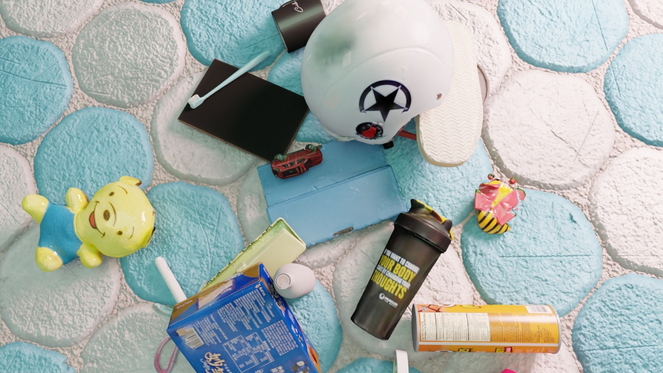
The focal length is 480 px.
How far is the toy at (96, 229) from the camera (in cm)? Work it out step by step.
Edges: (39, 236), (155, 213)
Actual size across the line of sight ≈ 20.4 cm
Size in the image = √((155 - 39)² + (236 - 213)²) = 118 px
Depth = focal length × actual size / size in the image = 480 × 20.4 / 118 = 83.0 cm
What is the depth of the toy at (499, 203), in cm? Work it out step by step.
Edges: (492, 174), (492, 233)
Actual size across the line of sight ≈ 10.1 cm
Size in the image = 233 - 174 = 59 px
Depth = focal length × actual size / size in the image = 480 × 10.1 / 59 = 82.2 cm
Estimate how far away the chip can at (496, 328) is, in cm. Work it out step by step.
Edges: (411, 328), (560, 328)
Actual size across the line of sight ≈ 23.5 cm
Size in the image = 560 - 411 = 149 px
Depth = focal length × actual size / size in the image = 480 × 23.5 / 149 = 75.7 cm
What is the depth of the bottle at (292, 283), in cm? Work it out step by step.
Edges: (273, 280), (316, 280)
Actual size across the line of sight ≈ 6.6 cm
Size in the image = 316 - 273 = 43 px
Depth = focal length × actual size / size in the image = 480 × 6.6 / 43 = 73.7 cm
